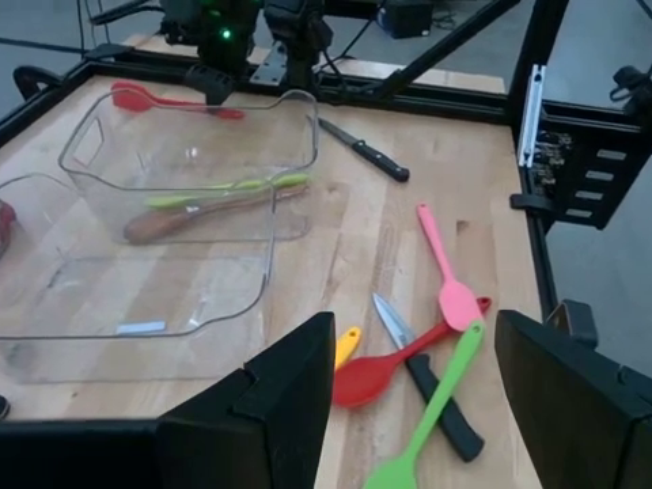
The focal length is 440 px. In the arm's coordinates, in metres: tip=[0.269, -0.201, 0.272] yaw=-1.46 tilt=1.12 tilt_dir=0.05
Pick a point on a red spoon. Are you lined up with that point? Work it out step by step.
Red spoon: at (363, 378)
Spot straight below the gripper: below the picture
Gap right in the picture ≈ 0.015 m
Gap up in the picture ≈ 0.123 m
Picture right, in the arm's axes = (cos(yaw), sin(yaw)) = (cos(-1.46), sin(-1.46)) = (0.111, -0.994)
Picture up, in the arm's axes = (-sin(yaw), cos(yaw)) = (0.994, 0.111)
Move = gap right × picture right + gap up × picture up = 0.015 × (0.111, -0.994) + 0.123 × (0.994, 0.111) = (0.124, -0.001) m
New position = tip + move = (0.269, -0.201) + (0.124, -0.001) = (0.393, -0.202) m
Distance to move = √(0.124² + (-0.001)²) = 0.124 m
Lined up (within 0.02 m)? 0.124 ≥ 0.02, so no
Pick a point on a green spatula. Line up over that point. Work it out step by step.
Green spatula: at (402, 463)
Spot straight below the gripper: below the picture
Gap right in the picture ≈ 0.047 m
Gap up in the picture ≈ 0.054 m
Picture right, in the arm's axes = (cos(yaw), sin(yaw)) = (cos(-1.46), sin(-1.46)) = (0.111, -0.994)
Picture up, in the arm's axes = (-sin(yaw), cos(yaw)) = (0.994, 0.111)
Move = gap right × picture right + gap up × picture up = 0.047 × (0.111, -0.994) + 0.054 × (0.994, 0.111) = (0.059, -0.041) m
New position = tip + move = (0.269, -0.201) + (0.059, -0.041) = (0.328, -0.242) m
Distance to move = √(0.059² + (-0.041)²) = 0.072 m
Lined up already (within 0.02 m)? 0.072 ≥ 0.02, so no
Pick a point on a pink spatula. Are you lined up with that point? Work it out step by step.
Pink spatula: at (457, 299)
Spot straight below the gripper: below the picture
Gap right in the picture ≈ 0.107 m
Gap up in the picture ≈ 0.211 m
Picture right, in the arm's axes = (cos(yaw), sin(yaw)) = (cos(-1.46), sin(-1.46)) = (0.111, -0.994)
Picture up, in the arm's axes = (-sin(yaw), cos(yaw)) = (0.994, 0.111)
Move = gap right × picture right + gap up × picture up = 0.107 × (0.111, -0.994) + 0.211 × (0.994, 0.111) = (0.222, -0.083) m
New position = tip + move = (0.269, -0.201) + (0.222, -0.083) = (0.491, -0.284) m
Distance to move = √(0.222² + (-0.083)²) = 0.237 m
Lined up (within 0.02 m)? 0.237 ≥ 0.02, so no
